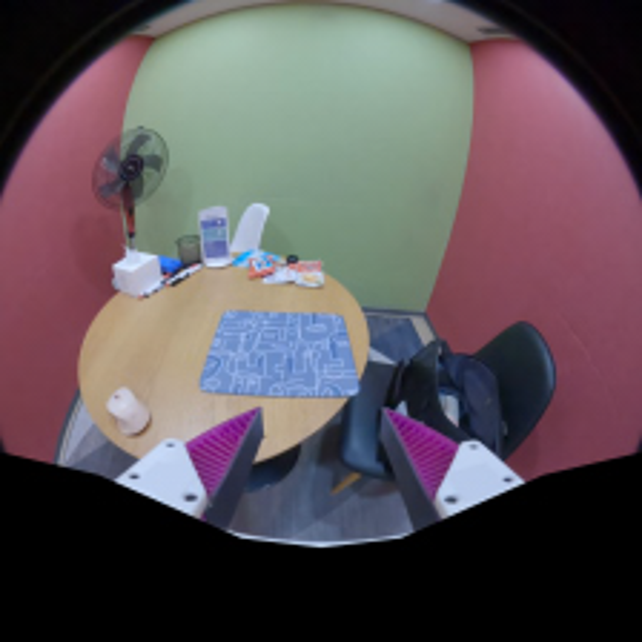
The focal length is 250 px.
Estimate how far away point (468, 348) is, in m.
1.365
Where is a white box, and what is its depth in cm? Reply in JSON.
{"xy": [136, 273], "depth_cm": 57.7}
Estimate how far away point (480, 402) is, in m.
0.562
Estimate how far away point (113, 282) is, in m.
1.290
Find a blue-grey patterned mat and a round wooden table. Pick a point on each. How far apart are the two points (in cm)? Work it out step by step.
Blue-grey patterned mat: at (282, 353), depth: about 51.2 cm
Round wooden table: at (144, 359), depth: about 44.1 cm
Offset in the image plane: about 30.5 cm
Depth offset = 51.2 - 44.1 = 7.1 cm
Straight-line distance = sqrt(offset in the image plane^2 + depth offset^2) = sqrt(30.5^2 + 7.1^2) = 31.3 cm
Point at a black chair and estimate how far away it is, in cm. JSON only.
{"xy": [528, 376], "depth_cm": 50.8}
